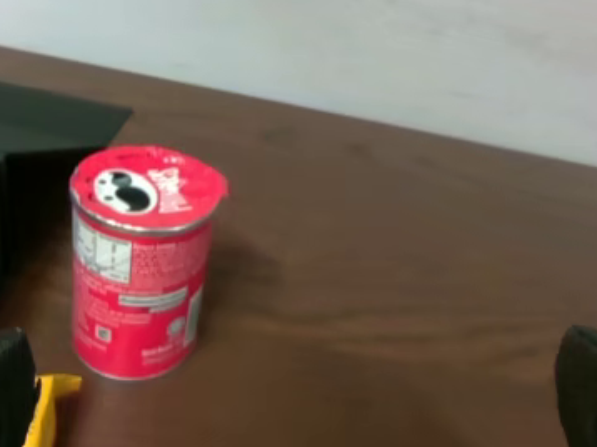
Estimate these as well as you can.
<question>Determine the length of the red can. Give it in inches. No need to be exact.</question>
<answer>5 inches</answer>
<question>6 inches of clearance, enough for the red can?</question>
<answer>yes</answer>
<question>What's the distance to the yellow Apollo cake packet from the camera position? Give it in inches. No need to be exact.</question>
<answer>10 inches</answer>
